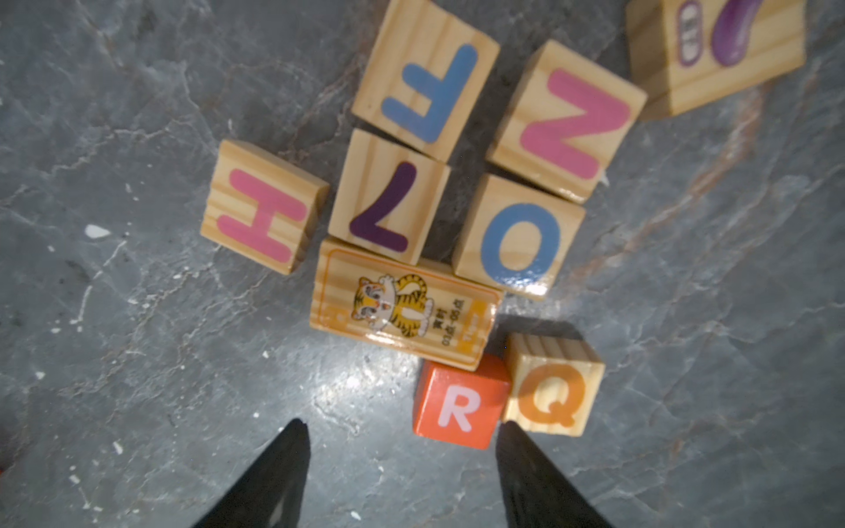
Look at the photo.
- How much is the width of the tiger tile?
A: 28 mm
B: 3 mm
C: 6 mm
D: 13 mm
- A
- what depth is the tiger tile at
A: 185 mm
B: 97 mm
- B
